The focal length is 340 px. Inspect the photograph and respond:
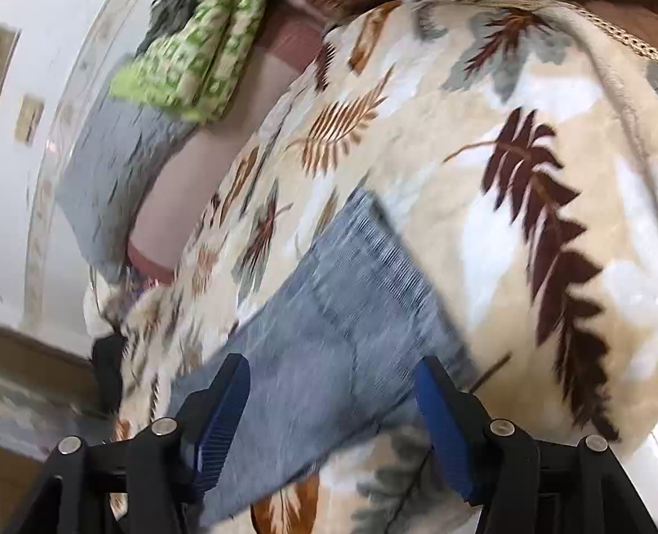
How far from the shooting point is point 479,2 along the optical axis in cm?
24.7

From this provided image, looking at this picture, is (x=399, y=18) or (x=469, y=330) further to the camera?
(x=399, y=18)

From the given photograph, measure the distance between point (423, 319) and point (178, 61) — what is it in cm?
62.9

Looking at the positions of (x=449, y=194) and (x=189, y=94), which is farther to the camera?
(x=189, y=94)

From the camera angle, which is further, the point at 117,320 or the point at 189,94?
the point at 117,320

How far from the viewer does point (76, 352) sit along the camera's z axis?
1.324 meters

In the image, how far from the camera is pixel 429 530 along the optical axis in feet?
0.479

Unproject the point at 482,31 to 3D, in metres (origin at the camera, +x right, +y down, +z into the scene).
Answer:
(0.137, -0.211, 0.229)

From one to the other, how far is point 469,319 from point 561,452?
10.9 centimetres

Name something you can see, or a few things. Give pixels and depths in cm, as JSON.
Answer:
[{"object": "pants", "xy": [344, 322], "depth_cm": 23.3}, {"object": "green patterned cloth", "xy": [205, 44], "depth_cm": 51.3}, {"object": "blanket", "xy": [571, 188], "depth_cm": 14.0}]

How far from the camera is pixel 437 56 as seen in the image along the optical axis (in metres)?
0.275

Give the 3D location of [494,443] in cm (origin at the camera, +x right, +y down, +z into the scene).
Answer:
(4.0, 4.3, 6.8)

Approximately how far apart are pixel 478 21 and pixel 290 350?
1.148ft

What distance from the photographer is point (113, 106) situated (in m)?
0.687

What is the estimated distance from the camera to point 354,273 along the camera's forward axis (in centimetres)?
23.9

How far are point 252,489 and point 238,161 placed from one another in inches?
25.33

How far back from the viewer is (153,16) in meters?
0.574

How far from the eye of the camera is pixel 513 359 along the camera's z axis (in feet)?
0.474
